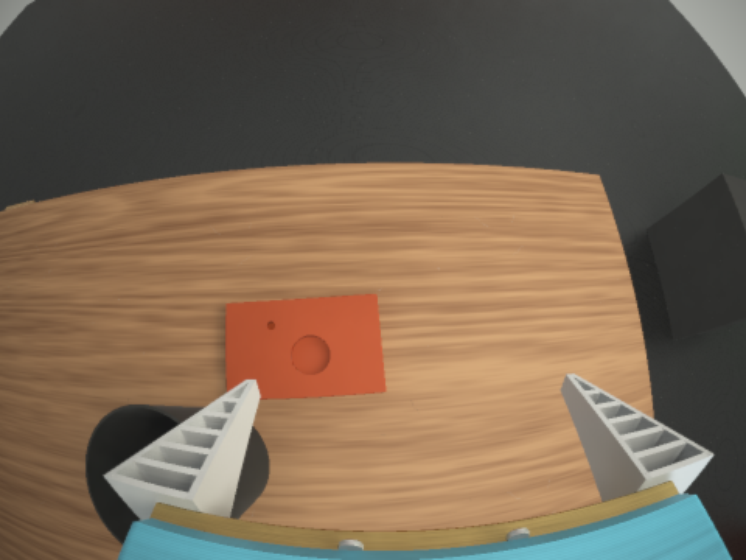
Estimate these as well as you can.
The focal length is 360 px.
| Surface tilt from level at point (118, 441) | 89° |
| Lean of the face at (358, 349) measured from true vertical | 90° |
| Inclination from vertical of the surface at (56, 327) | 90° |
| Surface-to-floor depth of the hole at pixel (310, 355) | 0.6 cm |
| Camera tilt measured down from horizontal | 71° |
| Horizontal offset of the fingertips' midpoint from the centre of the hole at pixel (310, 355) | 6.5 cm |
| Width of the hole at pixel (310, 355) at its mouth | 3.2 cm |
